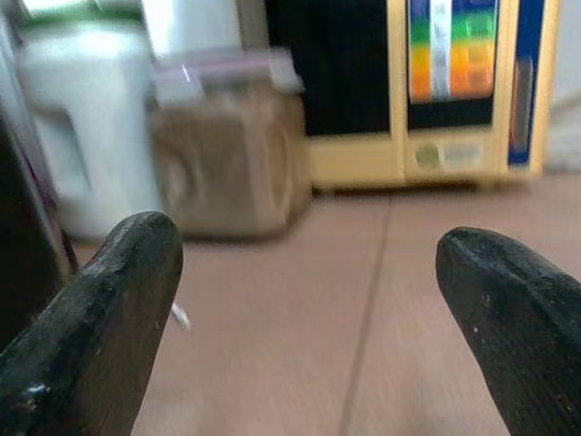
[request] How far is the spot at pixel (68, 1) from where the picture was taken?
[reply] I'd estimate 14.3 inches.
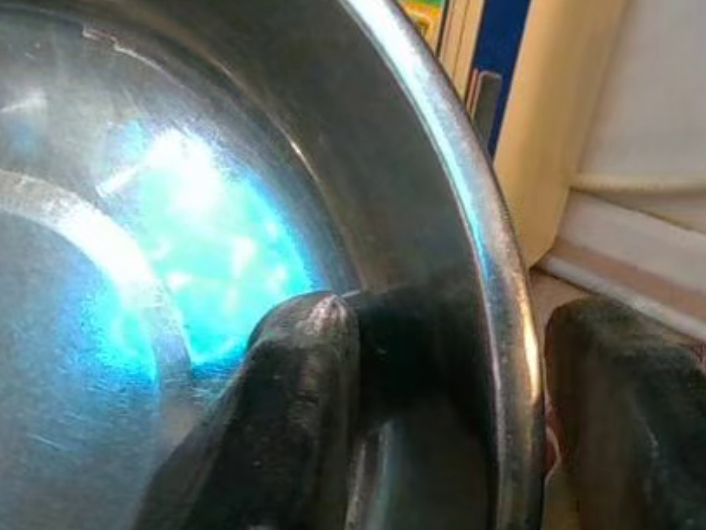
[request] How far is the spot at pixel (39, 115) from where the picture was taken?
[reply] I'd estimate 4.7 inches.
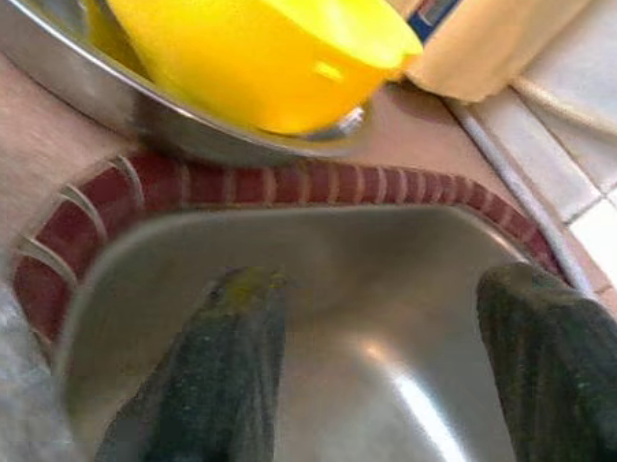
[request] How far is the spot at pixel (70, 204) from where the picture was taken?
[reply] I'd estimate 5.7 inches.
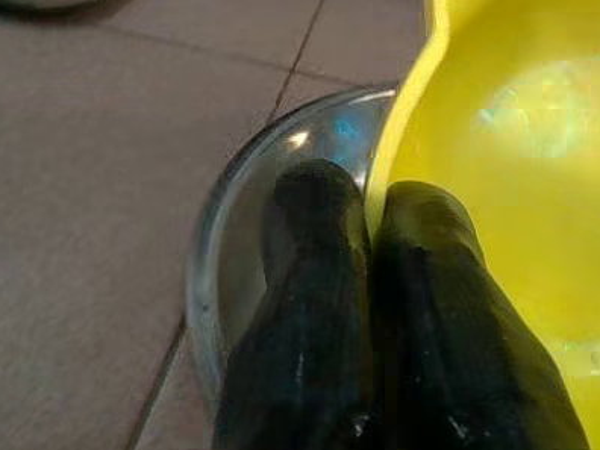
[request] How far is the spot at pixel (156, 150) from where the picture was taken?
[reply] I'd estimate 7.9 inches.
